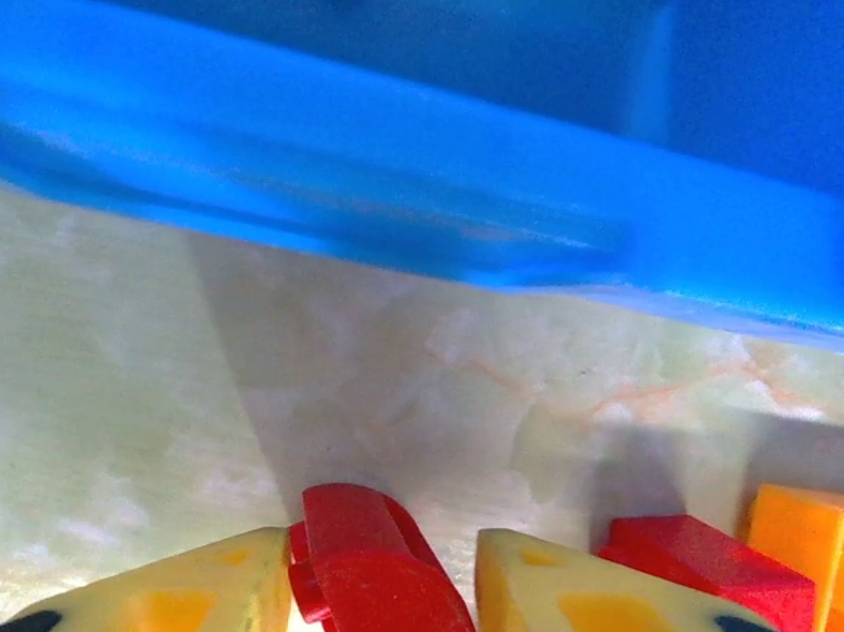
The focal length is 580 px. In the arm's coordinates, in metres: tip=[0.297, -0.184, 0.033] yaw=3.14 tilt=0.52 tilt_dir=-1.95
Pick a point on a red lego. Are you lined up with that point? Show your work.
Red lego: at (381, 613)
Spot straight below the gripper: (382, 521)
Gap right in the image: about -0.002 m
Gap up in the image: about -0.010 m
Image right, in the arm's axes = (cos(yaw), sin(yaw)) = (cos(3.14), sin(3.14)) = (-1.000, 0.002)
Image up, in the arm's axes = (-sin(yaw), cos(yaw)) = (-0.002, -1.000)
Move = gap right * image right + gap up * image up = -0.002 * (-1.000, 0.002) + (-0.010) * (-0.002, -1.000) = (0.002, 0.010) m
New position = tip + move = (0.297, -0.184) + (0.002, 0.010) = (0.299, -0.174) m
Distance to move = sqrt(0.002^2 + 0.010^2) = 0.010 m
Lined up (within 0.02 m)? 0.010 < 0.02, so yes
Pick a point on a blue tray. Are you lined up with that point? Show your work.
Blue tray: at (347, 196)
Spot straight below the gripper: (382, 521)
Gap right in the image: about -0.010 m
Gap up in the image: about 0.046 m
Image right, in the arm's axes = (cos(yaw), sin(yaw)) = (cos(3.14), sin(3.14)) = (-1.000, 0.002)
Image up, in the arm's axes = (-sin(yaw), cos(yaw)) = (-0.002, -1.000)
Move = gap right * image right + gap up * image up = -0.010 * (-1.000, 0.002) + 0.046 * (-0.002, -1.000) = (0.010, -0.046) m
New position = tip + move = (0.297, -0.184) + (0.010, -0.046) = (0.307, -0.230) m
Distance to move = sqrt(0.010^2 + (-0.046)^2) = 0.047 m
Lined up (within 0.02 m)? 0.047 >= 0.02, so no
